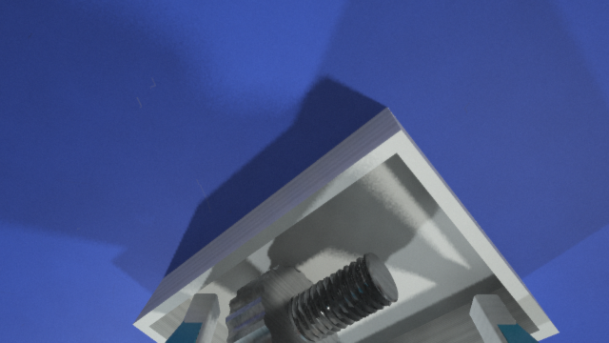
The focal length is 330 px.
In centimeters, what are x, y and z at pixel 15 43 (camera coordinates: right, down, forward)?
(-8.7, -3.8, 9.8)

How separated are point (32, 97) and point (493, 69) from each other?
14.1 centimetres

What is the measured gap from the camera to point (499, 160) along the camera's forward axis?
3.97 inches

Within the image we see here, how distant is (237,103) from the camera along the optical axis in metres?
0.100

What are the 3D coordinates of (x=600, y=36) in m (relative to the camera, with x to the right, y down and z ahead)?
(0.077, -0.035, 0.084)

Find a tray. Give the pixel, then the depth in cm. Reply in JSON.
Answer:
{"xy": [352, 231], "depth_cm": 11.3}

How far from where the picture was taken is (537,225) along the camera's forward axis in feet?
0.358

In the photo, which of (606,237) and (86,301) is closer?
(606,237)

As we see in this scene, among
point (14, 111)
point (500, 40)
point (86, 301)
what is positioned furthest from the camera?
point (86, 301)

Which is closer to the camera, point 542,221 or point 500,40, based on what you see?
point 500,40

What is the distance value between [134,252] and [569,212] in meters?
0.156

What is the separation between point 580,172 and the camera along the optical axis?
10.0 centimetres

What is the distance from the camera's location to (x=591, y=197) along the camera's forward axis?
10.3 centimetres

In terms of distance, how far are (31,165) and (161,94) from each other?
0.059 metres

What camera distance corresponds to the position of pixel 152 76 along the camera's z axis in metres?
0.099

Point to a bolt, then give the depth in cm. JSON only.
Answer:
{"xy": [311, 308], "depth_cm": 9.8}

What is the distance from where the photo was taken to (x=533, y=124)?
0.095 metres

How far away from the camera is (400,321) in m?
0.129
